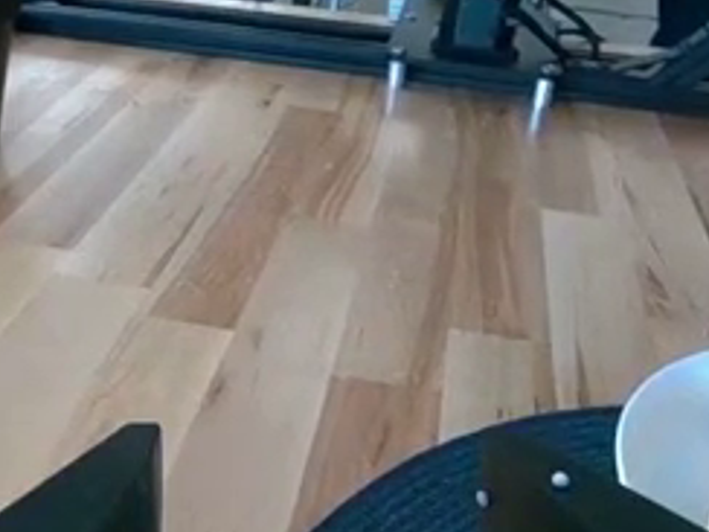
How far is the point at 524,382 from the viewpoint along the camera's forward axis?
1.277 feet

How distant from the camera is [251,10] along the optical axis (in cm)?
81.6

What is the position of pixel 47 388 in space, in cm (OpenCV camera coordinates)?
(-11.8, 4.7, 35.0)

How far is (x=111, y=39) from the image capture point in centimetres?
76.4

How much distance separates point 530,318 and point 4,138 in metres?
0.335

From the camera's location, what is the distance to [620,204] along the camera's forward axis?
55.9 centimetres

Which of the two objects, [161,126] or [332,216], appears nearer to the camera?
[332,216]

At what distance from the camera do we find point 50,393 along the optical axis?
1.136 ft

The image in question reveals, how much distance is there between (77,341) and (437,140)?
0.316 meters

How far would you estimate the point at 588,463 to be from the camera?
0.341 m

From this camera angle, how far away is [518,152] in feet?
2.038

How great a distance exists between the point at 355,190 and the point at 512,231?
9.1 centimetres

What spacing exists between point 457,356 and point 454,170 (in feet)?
0.673

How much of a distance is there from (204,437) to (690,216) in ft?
1.117

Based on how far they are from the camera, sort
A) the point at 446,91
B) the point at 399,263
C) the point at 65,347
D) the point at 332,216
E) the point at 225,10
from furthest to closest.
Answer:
1. the point at 225,10
2. the point at 446,91
3. the point at 332,216
4. the point at 399,263
5. the point at 65,347

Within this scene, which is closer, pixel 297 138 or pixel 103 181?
pixel 103 181

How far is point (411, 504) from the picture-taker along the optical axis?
31.4 centimetres

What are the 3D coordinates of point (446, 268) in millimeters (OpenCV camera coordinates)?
(43, 2, 468)

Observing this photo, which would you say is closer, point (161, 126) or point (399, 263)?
point (399, 263)

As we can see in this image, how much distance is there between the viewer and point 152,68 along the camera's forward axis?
0.702 metres

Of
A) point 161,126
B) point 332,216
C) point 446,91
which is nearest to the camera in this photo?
point 332,216

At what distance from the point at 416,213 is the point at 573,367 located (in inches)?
5.87

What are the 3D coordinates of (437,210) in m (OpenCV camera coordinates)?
(0.044, -0.030, 0.526)
